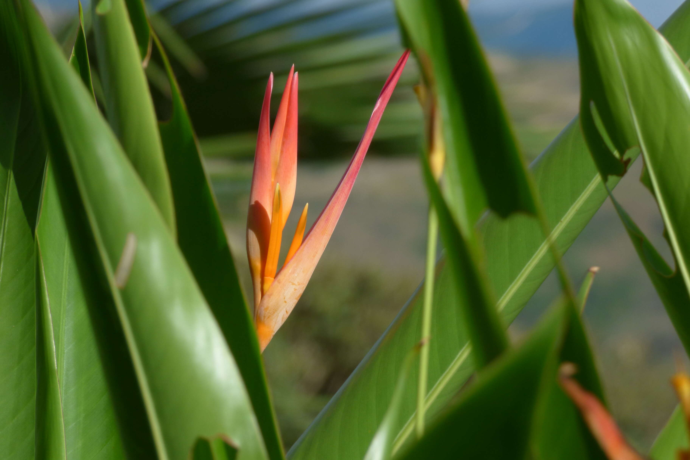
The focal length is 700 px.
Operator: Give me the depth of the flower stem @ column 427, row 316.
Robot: about 27.2 centimetres
